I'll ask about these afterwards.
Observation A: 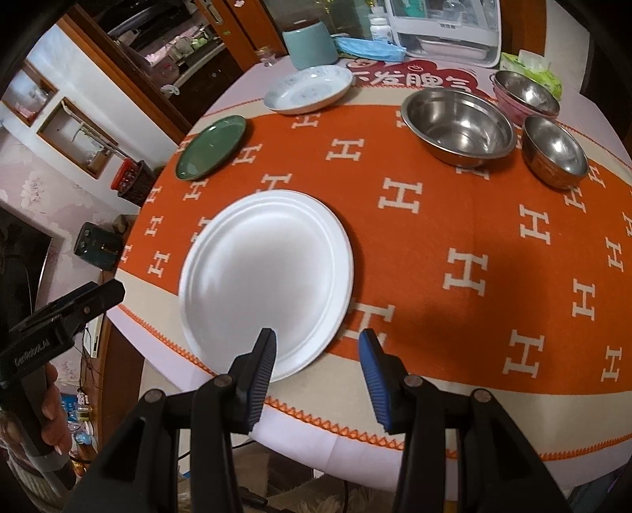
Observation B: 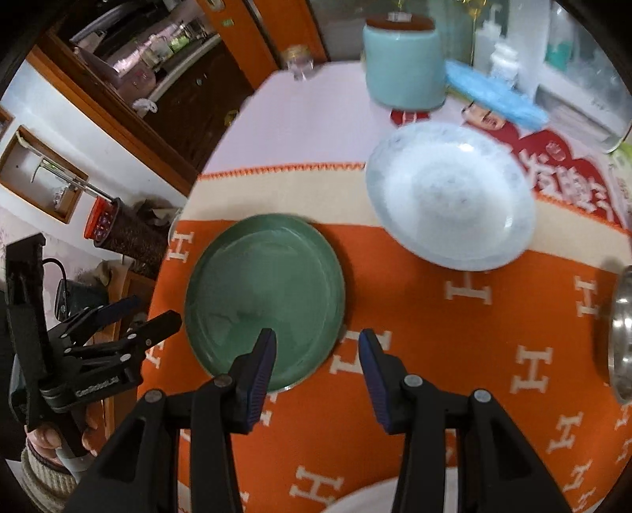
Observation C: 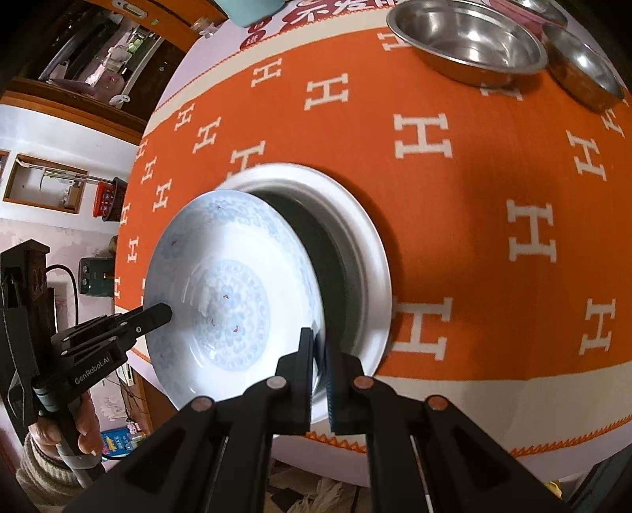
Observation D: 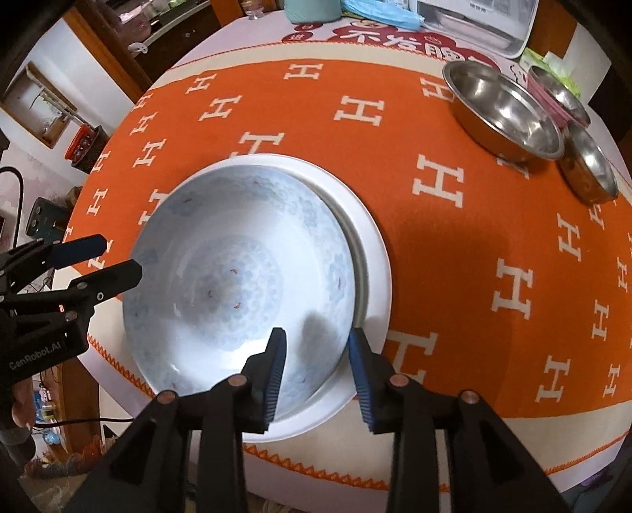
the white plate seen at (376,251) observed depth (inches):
6.0
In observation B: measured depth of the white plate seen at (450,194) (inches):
8.3
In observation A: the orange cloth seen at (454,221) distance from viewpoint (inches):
8.9
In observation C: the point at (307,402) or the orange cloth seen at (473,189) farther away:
orange cloth seen at (473,189)
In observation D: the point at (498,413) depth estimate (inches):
5.1
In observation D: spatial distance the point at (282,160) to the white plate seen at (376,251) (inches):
4.1
